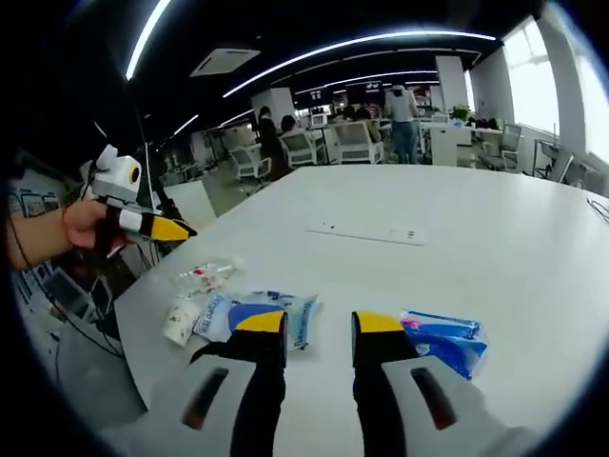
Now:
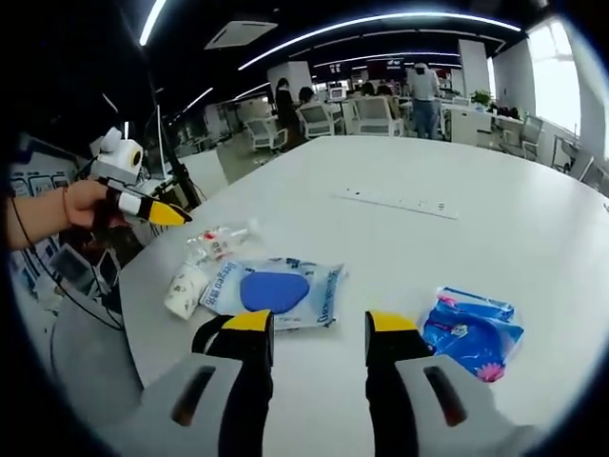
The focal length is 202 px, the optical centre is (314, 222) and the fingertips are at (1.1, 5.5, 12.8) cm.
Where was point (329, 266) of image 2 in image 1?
[305, 297]
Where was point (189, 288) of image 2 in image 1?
[184, 319]
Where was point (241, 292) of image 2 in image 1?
[229, 322]
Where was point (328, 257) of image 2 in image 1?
[304, 289]
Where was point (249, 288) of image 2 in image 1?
[236, 318]
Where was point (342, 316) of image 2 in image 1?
[317, 339]
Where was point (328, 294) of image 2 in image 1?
[303, 322]
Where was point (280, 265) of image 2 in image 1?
[262, 297]
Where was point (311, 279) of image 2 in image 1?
[289, 309]
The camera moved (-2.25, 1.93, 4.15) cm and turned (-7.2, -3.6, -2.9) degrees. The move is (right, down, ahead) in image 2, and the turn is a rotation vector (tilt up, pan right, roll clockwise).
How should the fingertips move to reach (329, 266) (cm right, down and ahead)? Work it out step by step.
Match in image 1: (305, 297)
Lens distortion: too large to triangulate
Depth: about 29.0 cm
Right of the camera = (x - centre x) * depth / focal length = (329 - 314) * 29.0 / 202 = 2.2 cm
Down from the camera = (y - centre y) * depth / focal length = (266 - 222) * 29.0 / 202 = 6.3 cm
Offset = (right, down, depth) - fingertips = (2.2, 6.3, 29.0) - (1.1, 5.5, 12.8) = (1.1, 0.8, 16.2) cm
Between the fingers? no
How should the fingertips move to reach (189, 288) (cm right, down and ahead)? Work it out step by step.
Match in image 1: (184, 319)
Lens distortion: too large to triangulate
Depth: about 24.9 cm
Right of the camera: about -18.8 cm
Down from the camera: about 10.0 cm
Offset = (right, down, depth) - fingertips = (-18.8, 10.0, 24.9) - (1.1, 5.5, 12.8) = (-19.9, 4.5, 12.1) cm
Between the fingers? no
